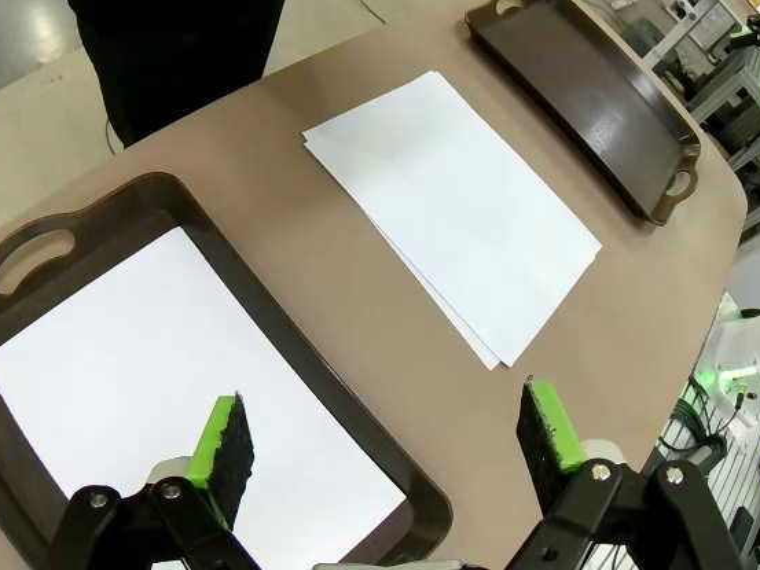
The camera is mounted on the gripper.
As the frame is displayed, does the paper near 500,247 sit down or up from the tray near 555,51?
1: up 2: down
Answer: 2
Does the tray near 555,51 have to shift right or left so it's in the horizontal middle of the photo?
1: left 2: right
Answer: 1
